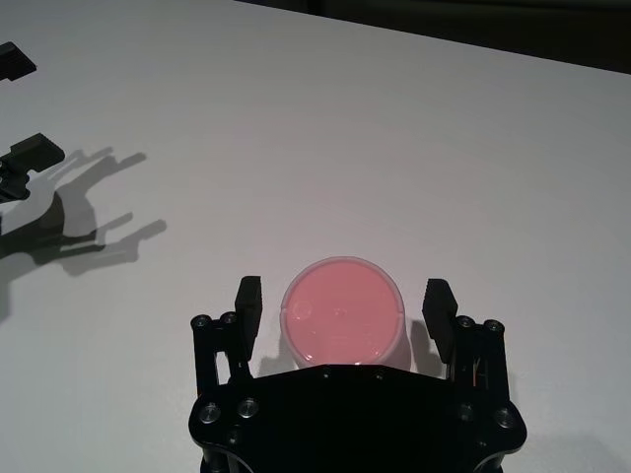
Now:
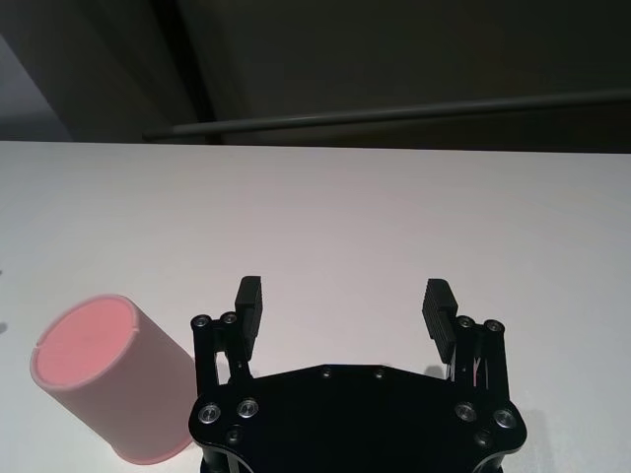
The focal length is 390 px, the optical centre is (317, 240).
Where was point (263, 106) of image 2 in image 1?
out of view
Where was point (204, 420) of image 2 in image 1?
on the gripper
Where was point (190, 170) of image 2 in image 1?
[348, 59]
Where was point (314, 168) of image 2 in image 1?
[511, 85]
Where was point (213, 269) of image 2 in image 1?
[393, 202]
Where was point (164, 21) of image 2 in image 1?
out of view
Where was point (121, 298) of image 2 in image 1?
[368, 264]
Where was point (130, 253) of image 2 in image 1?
[289, 161]
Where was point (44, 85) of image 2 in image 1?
out of view
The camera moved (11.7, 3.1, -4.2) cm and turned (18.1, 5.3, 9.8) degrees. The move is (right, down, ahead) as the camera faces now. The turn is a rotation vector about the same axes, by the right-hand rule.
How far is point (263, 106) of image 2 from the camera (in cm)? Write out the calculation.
Same point in image 1: out of view, so can't triangulate
Depth by eye ≈ 92.5 cm
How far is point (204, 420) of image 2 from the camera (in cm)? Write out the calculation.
Same point in image 1: it moves with the camera, so can't triangulate
Depth by eye ≈ 10.5 cm
